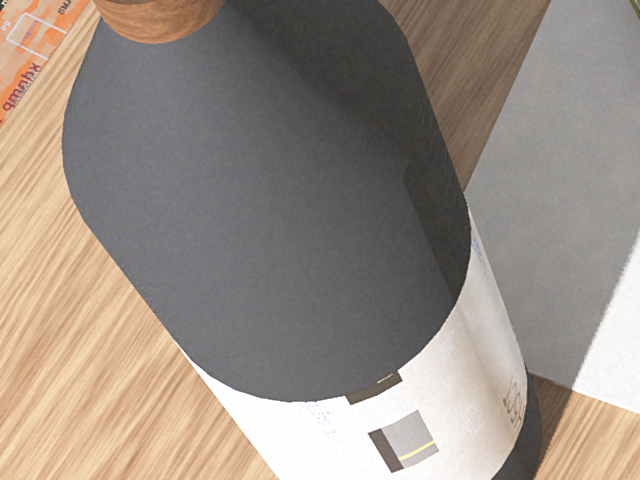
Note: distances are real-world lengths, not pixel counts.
As the crow flies, pixel column 47, row 47 to pixel column 81, row 101 is 1.430 metres.
From pixel column 454, row 346 to pixel column 471, row 9 it is 0.236 metres.
The direct distance between pixel column 455, row 394 and pixel column 503, row 339 works out to 0.034 metres.
The z-distance from the camera to pixel column 503, row 339 is 0.611 metres.
From the lens, pixel column 47, row 47 is about 1.890 metres away.
From the look of it, pixel column 454, row 346 is 0.564 metres from the camera.
